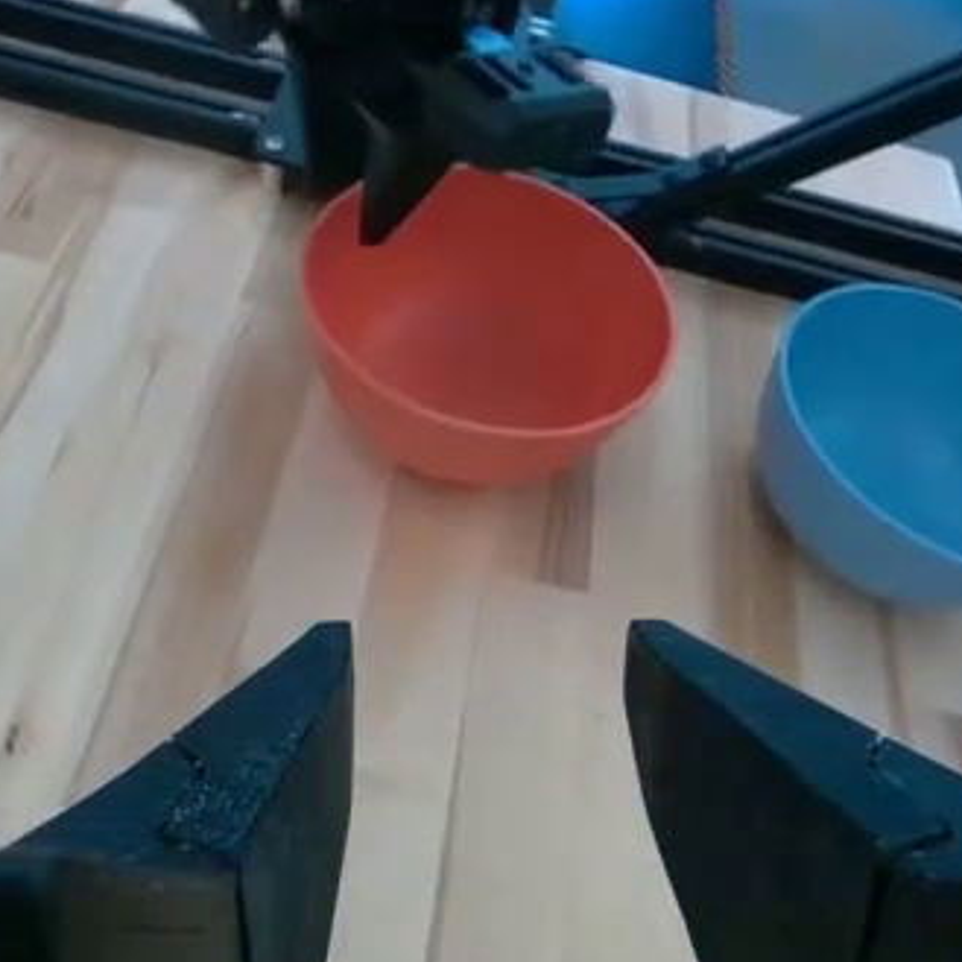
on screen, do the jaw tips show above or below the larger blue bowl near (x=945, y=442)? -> below
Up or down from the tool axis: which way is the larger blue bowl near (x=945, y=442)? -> down
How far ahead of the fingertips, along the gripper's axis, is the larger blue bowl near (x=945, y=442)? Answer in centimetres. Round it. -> 32 cm
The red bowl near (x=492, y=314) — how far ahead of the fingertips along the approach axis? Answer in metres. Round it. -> 0.34 m
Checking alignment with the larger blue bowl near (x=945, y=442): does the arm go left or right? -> right
